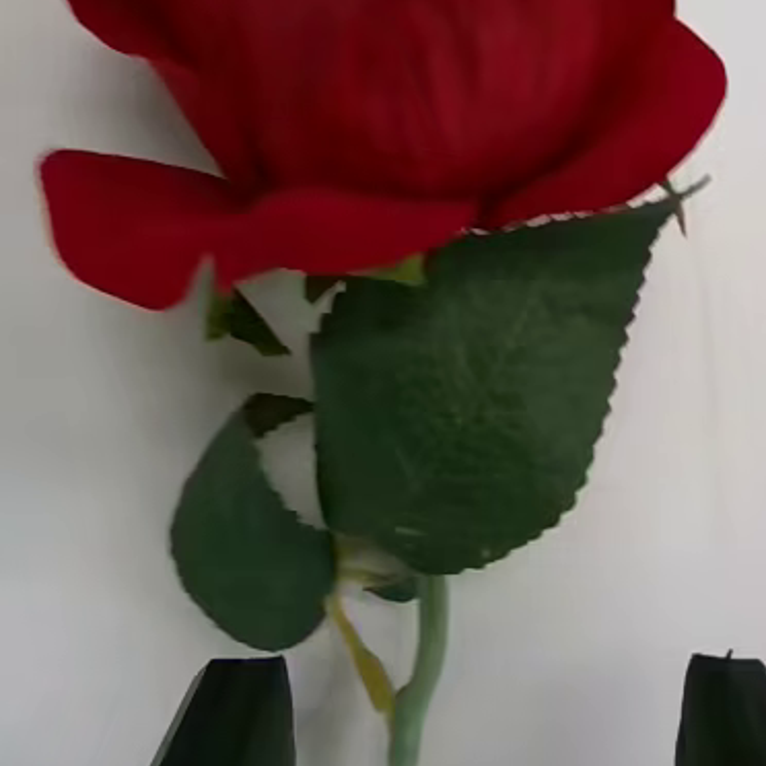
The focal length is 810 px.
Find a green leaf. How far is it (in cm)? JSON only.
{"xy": [231, 538], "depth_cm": 12.6}
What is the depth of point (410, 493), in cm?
11.3
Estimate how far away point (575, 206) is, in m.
0.10
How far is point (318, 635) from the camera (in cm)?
14.3
